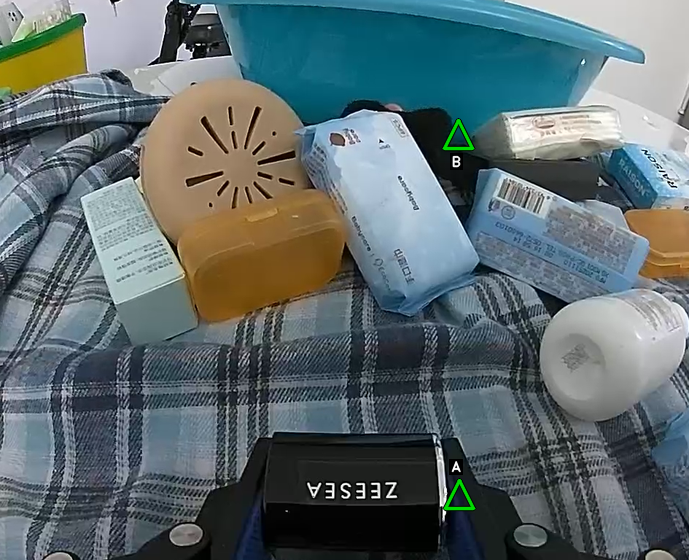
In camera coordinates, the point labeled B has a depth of 24.6 centimeters.
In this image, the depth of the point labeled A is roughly 8.8 centimeters.
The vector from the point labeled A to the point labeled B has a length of 21.0 centimeters.
